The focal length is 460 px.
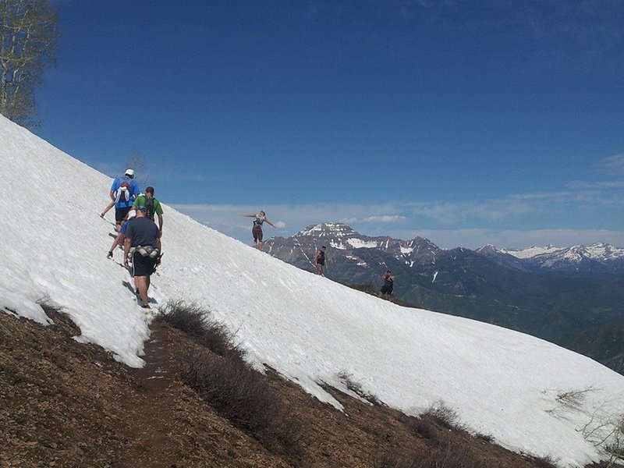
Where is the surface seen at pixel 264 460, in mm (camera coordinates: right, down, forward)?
(-660, 3119, 6266)

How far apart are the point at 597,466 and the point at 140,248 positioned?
23258 millimetres

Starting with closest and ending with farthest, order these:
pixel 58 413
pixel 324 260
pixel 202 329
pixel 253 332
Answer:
1. pixel 58 413
2. pixel 202 329
3. pixel 253 332
4. pixel 324 260

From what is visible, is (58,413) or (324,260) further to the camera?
(324,260)

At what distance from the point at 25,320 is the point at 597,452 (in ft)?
87.8

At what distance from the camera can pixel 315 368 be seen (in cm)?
1536

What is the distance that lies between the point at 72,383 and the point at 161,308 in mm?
6857

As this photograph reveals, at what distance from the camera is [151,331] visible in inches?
419

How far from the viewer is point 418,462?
26.5 feet

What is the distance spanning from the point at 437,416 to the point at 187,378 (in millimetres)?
11886

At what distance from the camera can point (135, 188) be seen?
16.7 m

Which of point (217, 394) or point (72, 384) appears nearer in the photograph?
point (72, 384)

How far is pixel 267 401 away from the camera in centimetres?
757

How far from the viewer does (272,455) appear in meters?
6.56

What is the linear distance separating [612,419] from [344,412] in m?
26.8

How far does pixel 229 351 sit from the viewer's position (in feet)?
37.0

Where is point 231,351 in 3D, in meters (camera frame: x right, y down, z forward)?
(-2.01, 2.92, 11.31)

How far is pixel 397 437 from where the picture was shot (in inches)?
436

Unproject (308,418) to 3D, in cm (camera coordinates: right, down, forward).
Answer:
(-7, 379, 935)

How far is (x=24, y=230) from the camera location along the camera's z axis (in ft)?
42.5

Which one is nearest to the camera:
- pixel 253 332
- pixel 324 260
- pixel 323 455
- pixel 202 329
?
pixel 323 455

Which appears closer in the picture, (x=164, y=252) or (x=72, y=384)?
(x=72, y=384)

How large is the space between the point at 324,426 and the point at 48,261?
26.5ft
